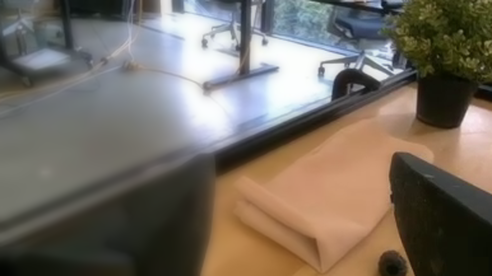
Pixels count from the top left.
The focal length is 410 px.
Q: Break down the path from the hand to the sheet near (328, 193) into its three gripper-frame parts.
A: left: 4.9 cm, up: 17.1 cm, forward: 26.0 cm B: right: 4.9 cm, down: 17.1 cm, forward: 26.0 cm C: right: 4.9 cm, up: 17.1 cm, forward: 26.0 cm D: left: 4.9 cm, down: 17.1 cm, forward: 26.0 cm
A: B
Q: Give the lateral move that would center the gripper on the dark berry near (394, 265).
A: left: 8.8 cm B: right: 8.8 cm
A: B
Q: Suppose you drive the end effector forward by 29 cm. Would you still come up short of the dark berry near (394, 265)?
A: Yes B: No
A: B
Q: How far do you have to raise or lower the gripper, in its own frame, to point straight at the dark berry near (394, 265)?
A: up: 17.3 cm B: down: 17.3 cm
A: B
